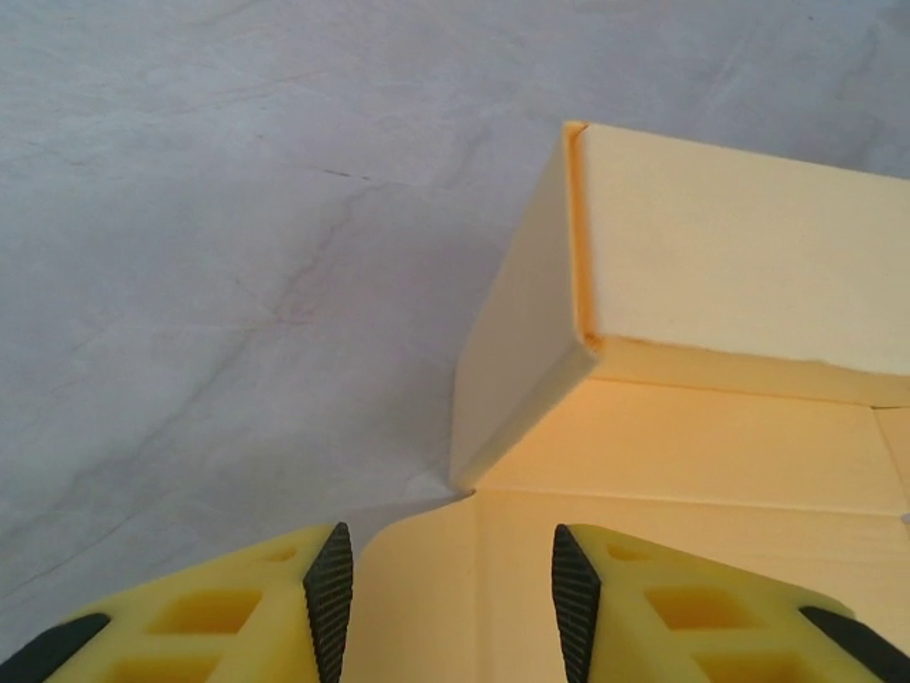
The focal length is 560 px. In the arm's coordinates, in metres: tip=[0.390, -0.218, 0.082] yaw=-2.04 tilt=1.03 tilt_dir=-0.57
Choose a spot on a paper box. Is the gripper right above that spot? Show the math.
Paper box: pixel (750, 427)
Where the gripper would land: (412, 603)
Error right in the picture ~ 0.111 m
Error up in the picture ~ 0.054 m
Picture right, in the arm's axes = (cos(yaw), sin(yaw)) = (cos(-2.04), sin(-2.04)) = (-0.452, -0.892)
Picture up, in the arm's axes = (-sin(yaw), cos(yaw)) = (0.892, -0.452)
Move = error right * picture right + error up * picture up = 0.111 * (-0.452, -0.892) + 0.054 * (0.892, -0.452) = (-0.002, -0.123) m
Goal = tip + move = (0.390, -0.218) + (-0.002, -0.123) = (0.388, -0.341) m
Distance to move = sqrt((-0.002)**2 + (-0.123)**2) = 0.123 m
Lined up (within 0.02 m)? 0.123 >= 0.02, so no
